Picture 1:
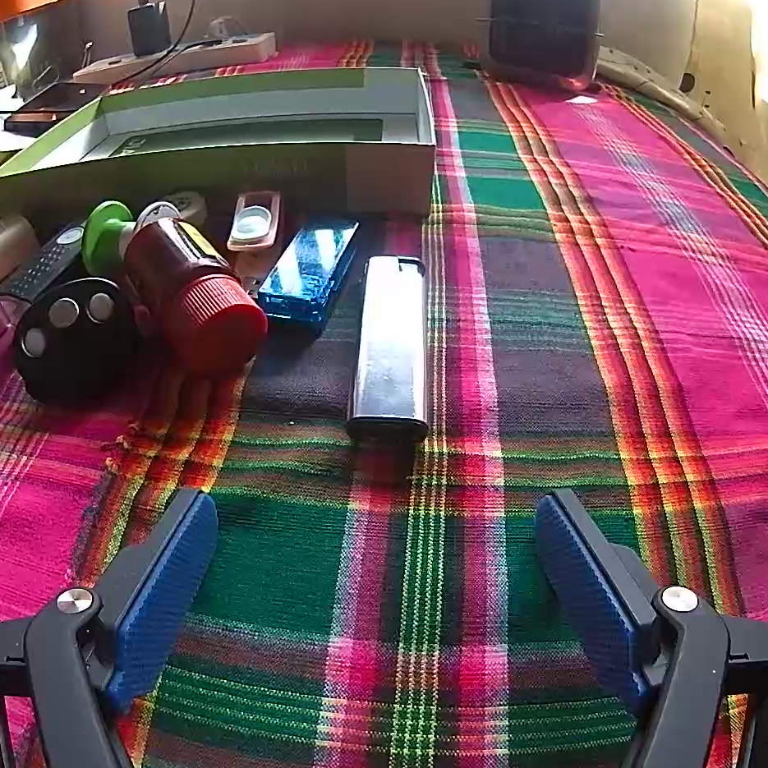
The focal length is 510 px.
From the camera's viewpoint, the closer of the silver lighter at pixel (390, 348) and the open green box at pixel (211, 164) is the silver lighter.
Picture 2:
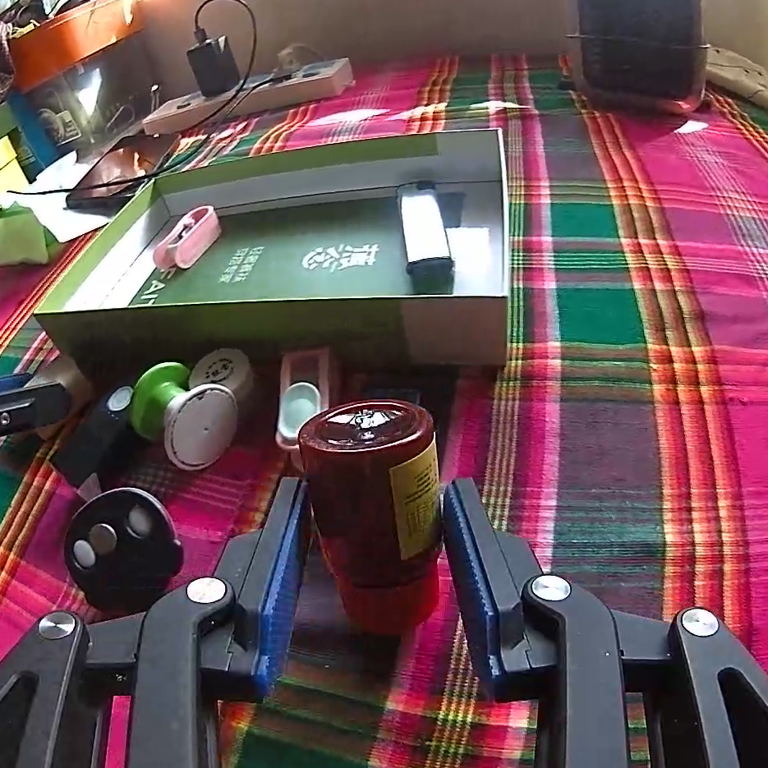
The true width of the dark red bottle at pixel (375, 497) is 2.8 centimetres.
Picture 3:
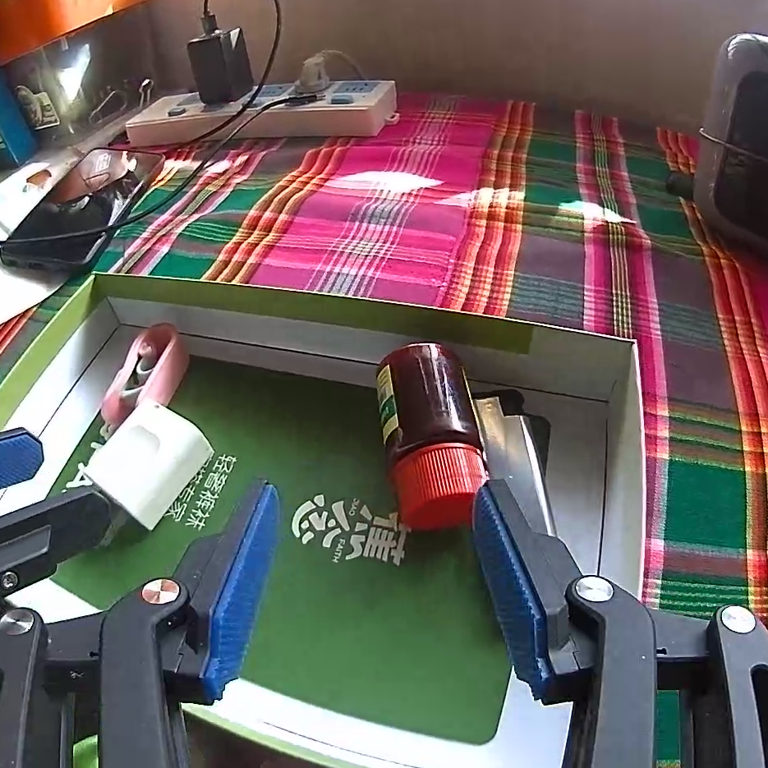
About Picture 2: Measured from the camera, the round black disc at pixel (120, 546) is 14.8 centimetres away.
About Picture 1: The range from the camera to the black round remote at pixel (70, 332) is 14.2 centimetres.
